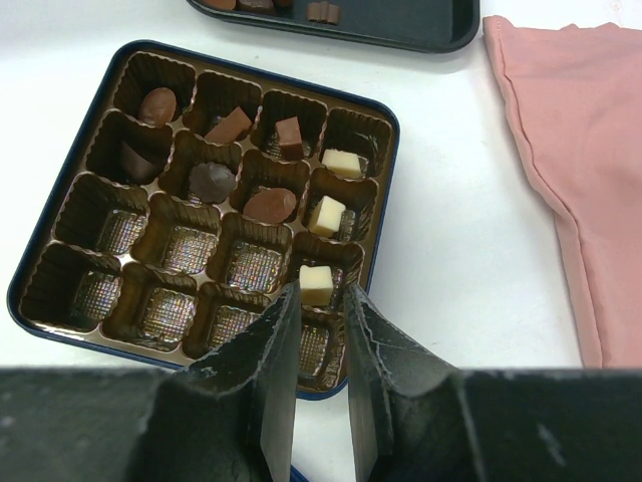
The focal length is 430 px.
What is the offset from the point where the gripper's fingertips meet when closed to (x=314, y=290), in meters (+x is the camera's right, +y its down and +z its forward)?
(-0.004, 0.012, 0.107)

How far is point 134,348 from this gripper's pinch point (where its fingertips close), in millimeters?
125

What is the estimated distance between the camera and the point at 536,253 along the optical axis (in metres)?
0.322

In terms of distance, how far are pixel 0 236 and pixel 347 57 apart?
281mm

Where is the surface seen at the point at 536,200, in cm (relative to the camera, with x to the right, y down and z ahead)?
(16.8, -3.2, 33.5)

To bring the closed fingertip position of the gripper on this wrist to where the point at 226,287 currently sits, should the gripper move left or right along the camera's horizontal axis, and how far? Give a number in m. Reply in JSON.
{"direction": "left", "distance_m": 0.053}

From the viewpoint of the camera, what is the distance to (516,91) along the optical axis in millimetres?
332

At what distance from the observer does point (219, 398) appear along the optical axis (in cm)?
4.3

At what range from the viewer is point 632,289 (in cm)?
30.2

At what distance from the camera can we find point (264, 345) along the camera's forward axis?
8.9cm

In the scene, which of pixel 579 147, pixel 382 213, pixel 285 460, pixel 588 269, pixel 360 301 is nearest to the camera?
pixel 285 460

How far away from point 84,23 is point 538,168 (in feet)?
1.184

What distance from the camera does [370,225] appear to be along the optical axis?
0.831 feet

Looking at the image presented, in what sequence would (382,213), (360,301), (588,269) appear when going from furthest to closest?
1. (588,269)
2. (382,213)
3. (360,301)

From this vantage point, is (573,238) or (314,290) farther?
(573,238)

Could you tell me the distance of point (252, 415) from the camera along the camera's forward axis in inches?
2.17

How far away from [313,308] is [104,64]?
24.3 centimetres

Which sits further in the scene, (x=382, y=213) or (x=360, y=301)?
(x=382, y=213)

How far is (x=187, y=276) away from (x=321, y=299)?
7.9 cm

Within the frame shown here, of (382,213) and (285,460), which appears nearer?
(285,460)

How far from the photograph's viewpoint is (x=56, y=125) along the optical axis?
0.307 m

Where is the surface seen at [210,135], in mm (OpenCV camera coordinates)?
(-73, -70, 288)

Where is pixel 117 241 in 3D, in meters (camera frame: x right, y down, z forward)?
(-0.131, 0.000, 0.279)

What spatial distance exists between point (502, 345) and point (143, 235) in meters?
0.246

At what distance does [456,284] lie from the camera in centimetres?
30.9

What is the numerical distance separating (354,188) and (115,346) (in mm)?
162

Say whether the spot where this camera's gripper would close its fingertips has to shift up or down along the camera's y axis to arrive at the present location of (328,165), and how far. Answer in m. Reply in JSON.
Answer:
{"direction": "up", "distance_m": 0.067}
